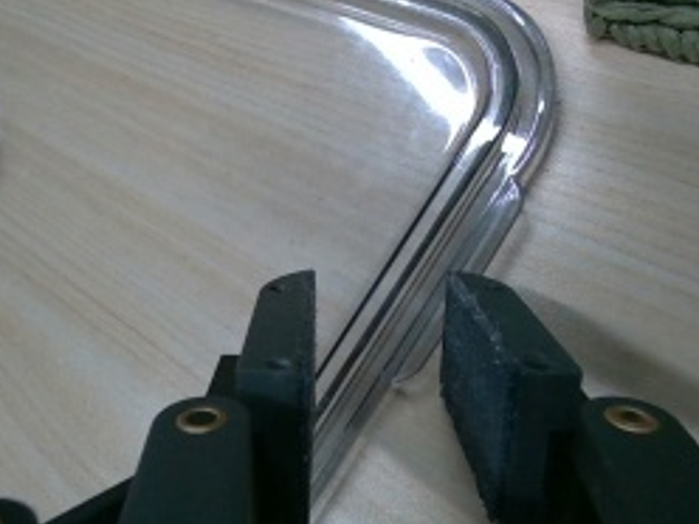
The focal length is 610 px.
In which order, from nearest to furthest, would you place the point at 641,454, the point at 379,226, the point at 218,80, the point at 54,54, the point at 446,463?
the point at 641,454, the point at 446,463, the point at 379,226, the point at 218,80, the point at 54,54

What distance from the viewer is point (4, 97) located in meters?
0.18

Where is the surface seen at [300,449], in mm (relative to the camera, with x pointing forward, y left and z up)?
(69, 6, -22)

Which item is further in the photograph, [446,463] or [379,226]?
[379,226]

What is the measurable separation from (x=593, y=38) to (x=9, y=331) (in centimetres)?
14.9

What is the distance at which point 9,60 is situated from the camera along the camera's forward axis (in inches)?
7.46

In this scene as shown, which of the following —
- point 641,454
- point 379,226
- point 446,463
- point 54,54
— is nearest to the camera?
point 641,454

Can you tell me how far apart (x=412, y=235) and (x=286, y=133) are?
0.04m

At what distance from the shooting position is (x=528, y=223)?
11.6cm

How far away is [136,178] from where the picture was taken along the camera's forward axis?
6.02 inches

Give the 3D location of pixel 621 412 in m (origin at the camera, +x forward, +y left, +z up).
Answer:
(0.070, -0.031, -0.017)

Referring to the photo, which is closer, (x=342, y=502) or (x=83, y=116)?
(x=342, y=502)

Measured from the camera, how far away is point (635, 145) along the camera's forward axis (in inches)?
4.51

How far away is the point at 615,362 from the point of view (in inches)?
4.05

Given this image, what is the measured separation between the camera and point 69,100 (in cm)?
17.3

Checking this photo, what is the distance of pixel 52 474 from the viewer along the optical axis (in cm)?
13.0

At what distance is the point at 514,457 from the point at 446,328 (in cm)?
2.8

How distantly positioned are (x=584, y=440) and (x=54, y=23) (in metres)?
0.19

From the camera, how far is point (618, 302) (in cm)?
10.6

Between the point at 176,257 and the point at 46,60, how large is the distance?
9.0 centimetres

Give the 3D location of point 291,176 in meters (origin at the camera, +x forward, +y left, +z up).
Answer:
(0.137, 0.013, 0.019)

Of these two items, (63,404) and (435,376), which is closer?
(435,376)

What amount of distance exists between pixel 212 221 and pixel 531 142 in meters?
0.07
